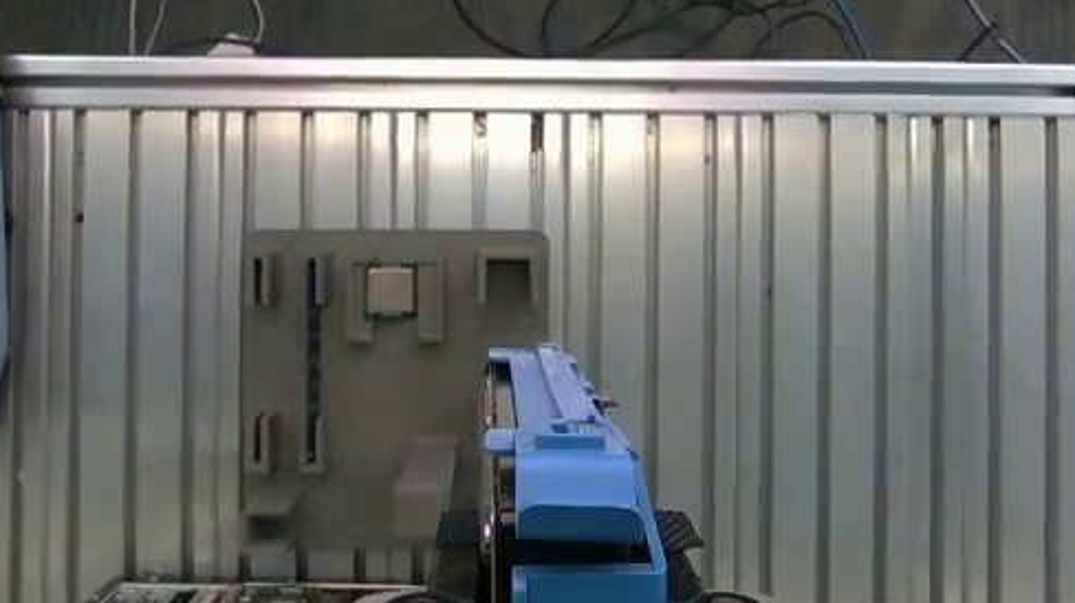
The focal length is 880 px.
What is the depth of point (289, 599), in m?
0.562
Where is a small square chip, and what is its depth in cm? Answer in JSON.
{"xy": [386, 293], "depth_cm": 58.6}
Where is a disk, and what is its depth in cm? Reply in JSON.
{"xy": [565, 478], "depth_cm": 12.9}
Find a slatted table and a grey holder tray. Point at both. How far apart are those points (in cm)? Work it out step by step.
Slatted table: at (860, 337), depth ≈ 60.4 cm
Grey holder tray: at (395, 381), depth ≈ 59.4 cm
Offset across the image ≈ 32.2 cm
Depth offset = 60.4 - 59.4 = 1.0 cm
Total distance = √(offset across the image² + depth offset²) = √(32.2² + 1.0²) = 32.2 cm
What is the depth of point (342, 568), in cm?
59.9
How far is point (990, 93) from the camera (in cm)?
60.6
